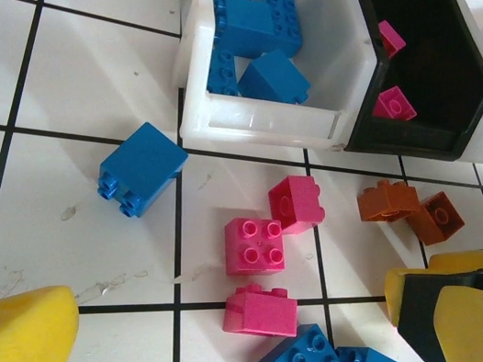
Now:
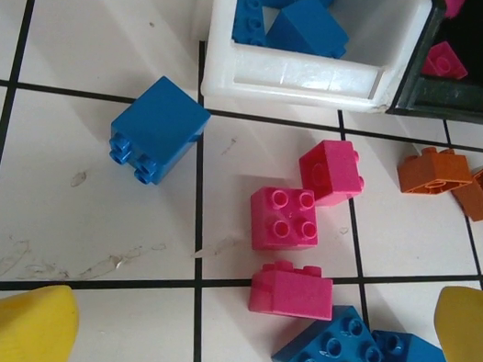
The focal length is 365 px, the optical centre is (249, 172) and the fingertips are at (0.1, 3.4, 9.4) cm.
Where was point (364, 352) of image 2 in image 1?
out of view
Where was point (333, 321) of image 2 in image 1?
[298, 337]
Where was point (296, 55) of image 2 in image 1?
[263, 103]
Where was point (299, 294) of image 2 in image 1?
[268, 314]
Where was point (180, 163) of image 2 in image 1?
[161, 197]
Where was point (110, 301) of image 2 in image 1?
[96, 325]
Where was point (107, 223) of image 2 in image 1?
[94, 253]
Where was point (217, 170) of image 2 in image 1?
[194, 203]
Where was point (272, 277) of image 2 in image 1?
[243, 299]
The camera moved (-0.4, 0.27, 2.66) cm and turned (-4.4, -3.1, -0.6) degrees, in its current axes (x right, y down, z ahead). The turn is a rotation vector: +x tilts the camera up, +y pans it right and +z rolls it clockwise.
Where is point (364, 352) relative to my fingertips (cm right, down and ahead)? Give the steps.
In image 1: out of view, so can't triangulate
Depth ≈ 18.1 cm
Right of the camera = (x - centre x) * depth / focal length = (364 - 249) * 18.1 / 365 = 5.7 cm
Down from the camera = (y - centre y) * depth / focal length = (352 - 172) * 18.1 / 365 = 8.9 cm
Offset = (right, down, depth) - fingertips = (5.7, 8.9, 18.1) - (0.1, 3.4, 9.4) = (5.6, 5.5, 8.7) cm
Is that point where the fingertips would close? no
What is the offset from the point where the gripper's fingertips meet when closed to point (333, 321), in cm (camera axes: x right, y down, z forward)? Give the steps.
In image 1: (298, 337)
Lens distortion: small
Without the rotation = (298, 337) rotated by (4.4, 3.1, 0.6) degrees = (315, 306)
Shift in x = 315 - 333 = -18 px
Pixels from centre = 315 - 249 = 66 px
Depth = (focal length * move right - pixels from centre * move ahead) / shift = (365 * (-0.4) - 66 * 2.66) / (-18) = (-146 - 175.56) / (-18) = -321.56 / (-18) = 17.9 cm
Right of the camera = (x - centre x) * depth / focal length = (333 - 249) * 17.9 / 365 = 4.1 cm
Down from the camera = (y - centre y) * depth / focal length = (321 - 172) * 17.9 / 365 = 7.3 cm
Offset = (right, down, depth) - fingertips = (4.1, 7.3, 17.9) - (0.1, 3.4, 9.4) = (4.0, 3.9, 8.5) cm
Is that point where the fingertips would close? no
